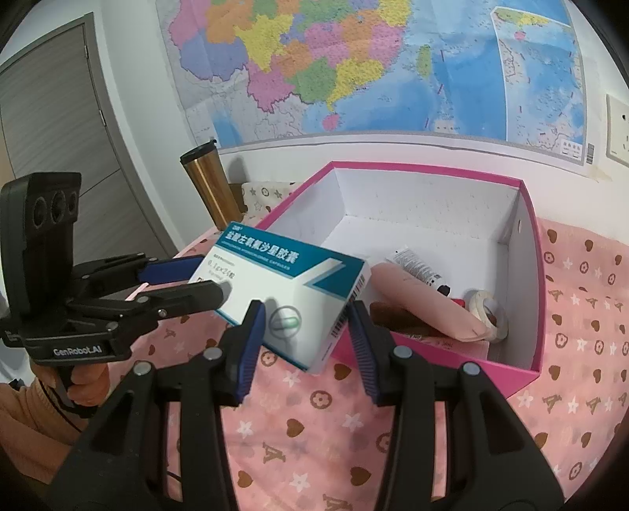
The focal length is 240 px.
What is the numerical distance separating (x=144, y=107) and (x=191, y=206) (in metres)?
0.512

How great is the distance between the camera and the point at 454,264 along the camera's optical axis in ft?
0.888

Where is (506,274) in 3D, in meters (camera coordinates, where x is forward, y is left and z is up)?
(0.224, -0.254, -0.036)

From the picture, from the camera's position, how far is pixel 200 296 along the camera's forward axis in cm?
13.0

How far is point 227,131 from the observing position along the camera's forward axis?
1.732 feet

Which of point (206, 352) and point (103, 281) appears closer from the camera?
point (206, 352)

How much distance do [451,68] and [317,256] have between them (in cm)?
28.9

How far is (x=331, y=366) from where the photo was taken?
225 mm

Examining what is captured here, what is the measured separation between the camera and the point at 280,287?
133 mm

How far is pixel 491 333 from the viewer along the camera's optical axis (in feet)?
0.523

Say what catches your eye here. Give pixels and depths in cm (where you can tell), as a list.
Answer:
- pink box (535, 252)
- white tube (417, 267): 26.6 cm
- pink tube (425, 299): 19.6 cm
- tape roll (488, 311)

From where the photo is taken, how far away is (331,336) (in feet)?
0.366

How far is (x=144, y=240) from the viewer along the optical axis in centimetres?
120.3

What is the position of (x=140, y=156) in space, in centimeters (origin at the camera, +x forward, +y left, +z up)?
(105.2, 92.0, 50.2)

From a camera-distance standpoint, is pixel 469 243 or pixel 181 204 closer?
pixel 469 243

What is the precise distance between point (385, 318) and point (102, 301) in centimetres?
22.0

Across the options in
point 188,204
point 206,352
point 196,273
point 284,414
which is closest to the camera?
point 206,352

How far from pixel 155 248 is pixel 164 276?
4.483ft
